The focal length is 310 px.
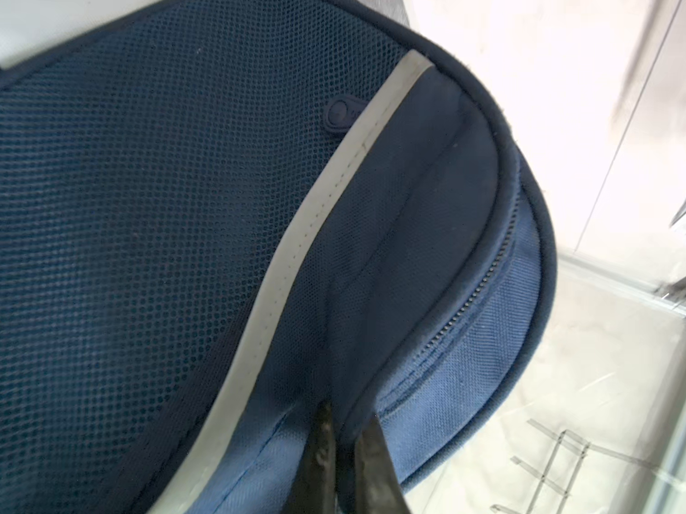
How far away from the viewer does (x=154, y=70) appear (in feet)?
0.33

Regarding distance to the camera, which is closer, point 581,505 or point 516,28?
point 516,28

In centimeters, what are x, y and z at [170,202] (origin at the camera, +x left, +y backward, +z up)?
(5.5, -9.8, 1.7)

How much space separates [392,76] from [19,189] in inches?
4.54

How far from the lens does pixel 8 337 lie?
8.8 cm

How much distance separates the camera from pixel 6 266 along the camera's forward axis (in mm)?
88

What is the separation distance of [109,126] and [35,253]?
4.1cm

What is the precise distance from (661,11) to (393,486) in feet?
1.28

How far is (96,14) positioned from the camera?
0.309ft

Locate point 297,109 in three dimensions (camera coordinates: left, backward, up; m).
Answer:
(0.016, -0.106, 0.049)

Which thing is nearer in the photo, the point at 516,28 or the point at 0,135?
the point at 0,135

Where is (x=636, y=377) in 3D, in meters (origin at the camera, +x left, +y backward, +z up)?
(-0.572, -0.598, -0.219)

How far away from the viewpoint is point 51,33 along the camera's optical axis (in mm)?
90

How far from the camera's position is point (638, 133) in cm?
34.5

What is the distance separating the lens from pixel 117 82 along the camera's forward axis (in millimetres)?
97

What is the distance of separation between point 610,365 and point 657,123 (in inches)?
19.47

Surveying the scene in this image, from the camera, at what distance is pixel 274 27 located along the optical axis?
0.11m

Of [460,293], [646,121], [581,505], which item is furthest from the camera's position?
[581,505]

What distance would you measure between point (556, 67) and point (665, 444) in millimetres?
642

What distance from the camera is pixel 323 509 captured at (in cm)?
6.5

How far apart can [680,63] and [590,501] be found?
2.210 ft

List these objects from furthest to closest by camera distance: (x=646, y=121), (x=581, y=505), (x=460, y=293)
(x=581, y=505)
(x=646, y=121)
(x=460, y=293)

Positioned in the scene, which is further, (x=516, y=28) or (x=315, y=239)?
(x=516, y=28)
